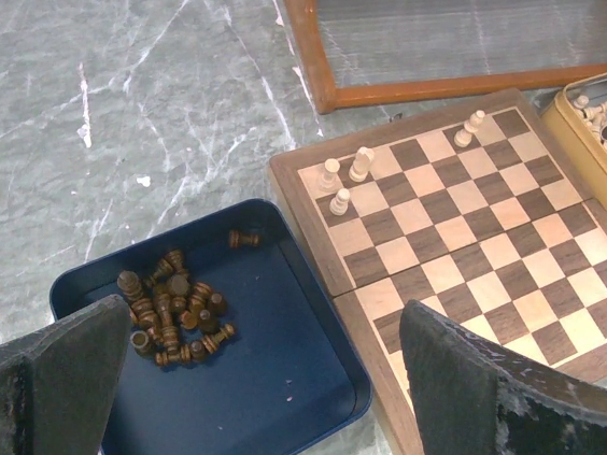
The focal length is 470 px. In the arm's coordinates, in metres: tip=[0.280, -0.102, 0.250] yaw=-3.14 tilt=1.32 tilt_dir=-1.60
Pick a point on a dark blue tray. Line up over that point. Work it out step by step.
Dark blue tray: pixel (211, 421)
Where the gripper would land: (240, 400)
Error right in the picture ≈ -0.021 m
Error up in the picture ≈ -0.016 m
Picture right, in the arm's axes = (cos(yaw), sin(yaw)) = (cos(-3.14), sin(-3.14)) = (-1.000, -0.002)
Picture up, in the arm's axes = (-sin(yaw), cos(yaw)) = (0.002, -1.000)
Move = error right × picture right + error up × picture up = -0.021 × (-1.000, -0.002) + (-0.016) × (0.002, -1.000) = (0.021, 0.016) m
Goal = tip + move = (0.280, -0.102) + (0.021, 0.016) = (0.301, -0.086) m
Distance to move = √(0.021² + 0.016²) = 0.026 m
Already lined up (within 0.02 m)? 0.026 ≥ 0.02, so no
